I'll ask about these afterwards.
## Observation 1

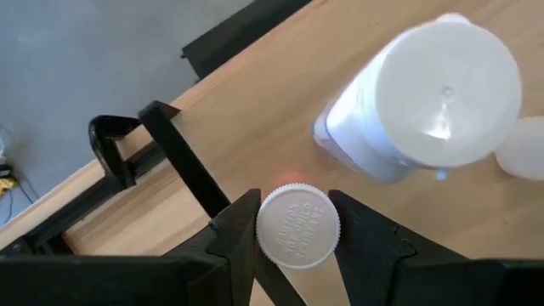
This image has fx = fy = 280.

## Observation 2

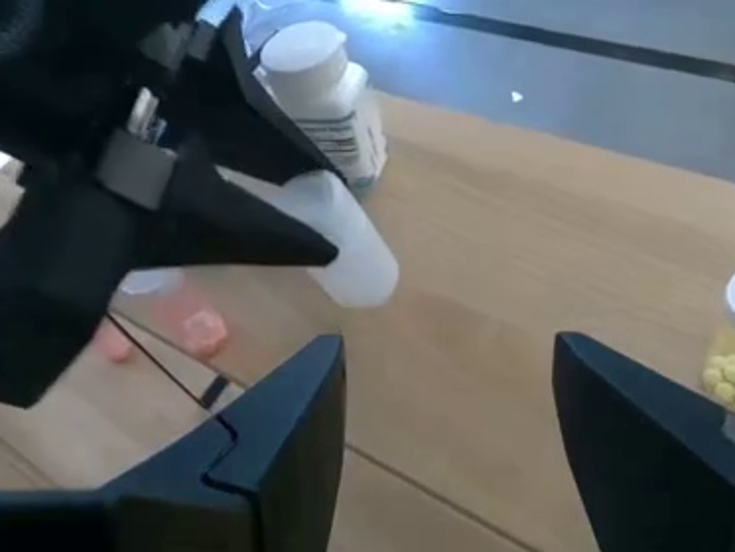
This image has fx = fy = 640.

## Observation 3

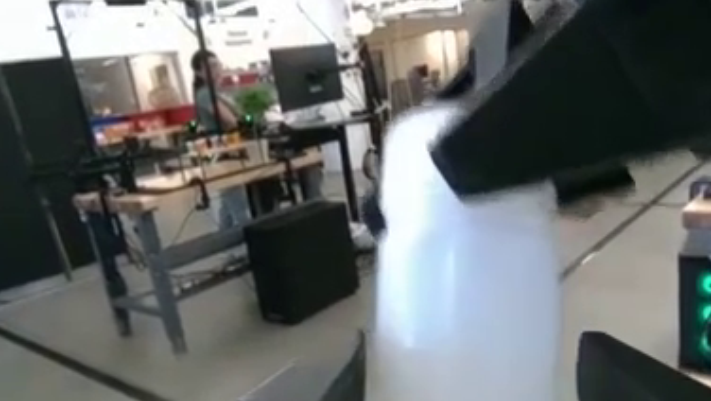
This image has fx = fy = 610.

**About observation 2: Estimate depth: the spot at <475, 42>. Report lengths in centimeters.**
approximately 196.7 cm

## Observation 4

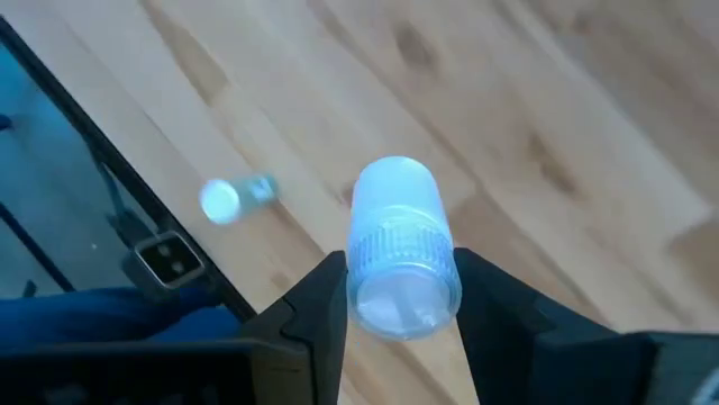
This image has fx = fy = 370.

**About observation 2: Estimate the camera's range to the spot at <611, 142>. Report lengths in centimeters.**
approximately 160.6 cm

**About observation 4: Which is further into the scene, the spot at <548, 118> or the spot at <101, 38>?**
the spot at <101, 38>

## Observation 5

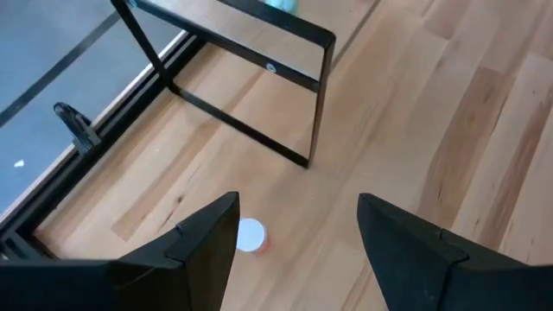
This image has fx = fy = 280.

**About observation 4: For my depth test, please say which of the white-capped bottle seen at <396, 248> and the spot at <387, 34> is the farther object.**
the spot at <387, 34>

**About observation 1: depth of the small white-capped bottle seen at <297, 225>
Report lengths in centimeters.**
approximately 9.0 cm

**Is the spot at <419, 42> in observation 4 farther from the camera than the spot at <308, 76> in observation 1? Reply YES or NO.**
YES

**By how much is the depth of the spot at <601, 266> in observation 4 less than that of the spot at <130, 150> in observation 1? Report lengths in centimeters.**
5.2 cm

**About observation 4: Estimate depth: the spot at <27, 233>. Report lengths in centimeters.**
approximately 150.4 cm

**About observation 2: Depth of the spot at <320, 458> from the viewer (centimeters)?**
approximately 8.3 cm

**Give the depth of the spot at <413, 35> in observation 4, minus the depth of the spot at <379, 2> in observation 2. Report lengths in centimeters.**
-197.4 cm

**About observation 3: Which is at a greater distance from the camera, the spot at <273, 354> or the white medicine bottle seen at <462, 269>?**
the spot at <273, 354>

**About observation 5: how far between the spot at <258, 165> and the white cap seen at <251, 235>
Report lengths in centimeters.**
approximately 10.5 cm

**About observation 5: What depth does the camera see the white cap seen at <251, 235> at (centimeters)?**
approximately 22.4 cm

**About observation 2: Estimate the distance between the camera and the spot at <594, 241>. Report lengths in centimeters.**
approximately 29.6 cm

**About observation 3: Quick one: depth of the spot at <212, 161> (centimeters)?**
approximately 344.5 cm

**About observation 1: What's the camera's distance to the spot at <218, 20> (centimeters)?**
approximately 112.6 cm

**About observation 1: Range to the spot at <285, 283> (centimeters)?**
approximately 12.7 cm

